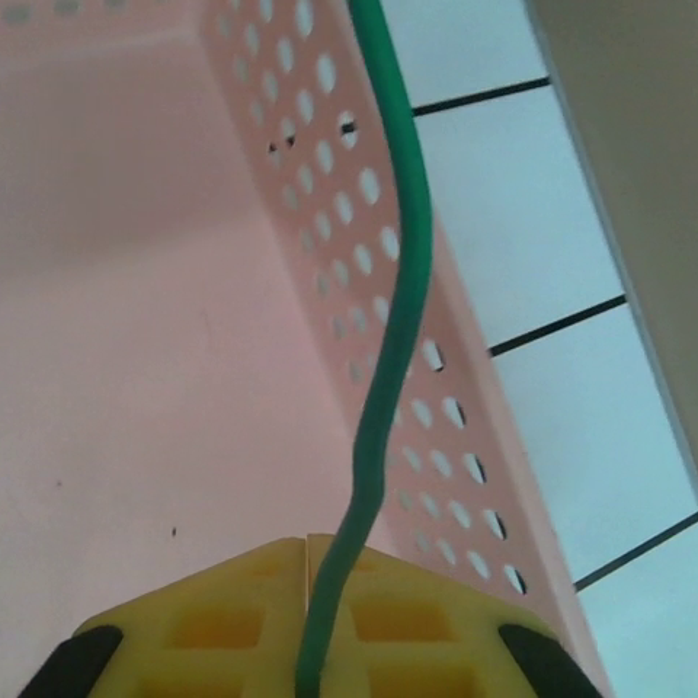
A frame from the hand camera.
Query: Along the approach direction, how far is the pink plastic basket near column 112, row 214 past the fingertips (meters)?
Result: around 0.121 m
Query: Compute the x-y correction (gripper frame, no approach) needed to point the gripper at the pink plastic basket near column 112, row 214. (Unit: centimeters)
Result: 6.2 cm to the left / 3.0 cm up
